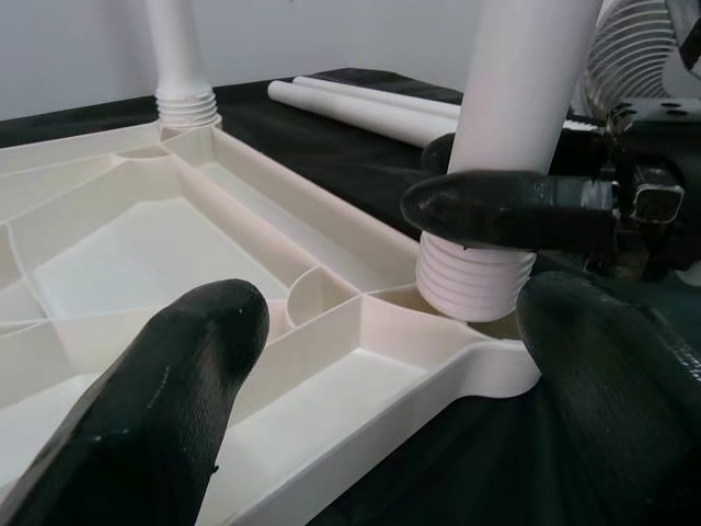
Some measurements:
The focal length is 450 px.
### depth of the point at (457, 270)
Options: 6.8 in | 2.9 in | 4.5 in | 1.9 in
6.8 in

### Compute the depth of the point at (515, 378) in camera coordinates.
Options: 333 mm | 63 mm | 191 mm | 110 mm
191 mm

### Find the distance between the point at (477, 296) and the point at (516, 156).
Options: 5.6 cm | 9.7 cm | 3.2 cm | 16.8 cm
5.6 cm

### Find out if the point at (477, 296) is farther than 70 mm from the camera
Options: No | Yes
Yes

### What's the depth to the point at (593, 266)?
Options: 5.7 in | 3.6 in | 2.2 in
5.7 in

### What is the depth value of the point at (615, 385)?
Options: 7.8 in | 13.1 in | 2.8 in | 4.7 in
2.8 in

